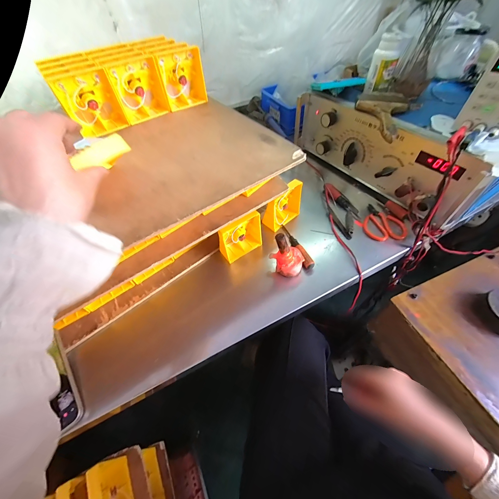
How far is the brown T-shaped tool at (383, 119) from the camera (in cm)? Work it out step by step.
Edge pixels: (354, 107), (409, 107)
Physical size across the view ≈ 11.0 cm
Size in the image = 409 - 354 = 55 px
Focal length ≈ 220 px
Distance from the camera = focal length * physical size / size in the image = 220 * 11.0 / 55 = 44.0 cm
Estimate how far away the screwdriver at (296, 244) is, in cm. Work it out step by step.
Edge pixels: (282, 226), (311, 269)
Physical size across the view ≈ 10.6 cm
Size in the image = sqrt((311 - 282)^2 + (269 - 226)^2) = 52 px
Distance from the camera = focal length * physical size / size in the image = 220 * 10.6 / 52 = 44.8 cm
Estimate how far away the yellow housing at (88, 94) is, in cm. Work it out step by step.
Edge pixels: (61, 56), (111, 133)
Physical size across the view ≈ 16.5 cm
Size in the image = sqrt((111 - 61)^2 + (133 - 56)^2) = 92 px
Distance from the camera = focal length * physical size / size in the image = 220 * 16.5 / 92 = 39.5 cm
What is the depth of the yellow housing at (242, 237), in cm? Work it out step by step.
Edge pixels: (219, 250), (261, 225)
Physical size across the view ≈ 9.6 cm
Size in the image = sqrt((261 - 219)^2 + (250 - 225)^2) = 49 px
Distance from the camera = focal length * physical size / size in the image = 220 * 9.6 / 49 = 43.1 cm
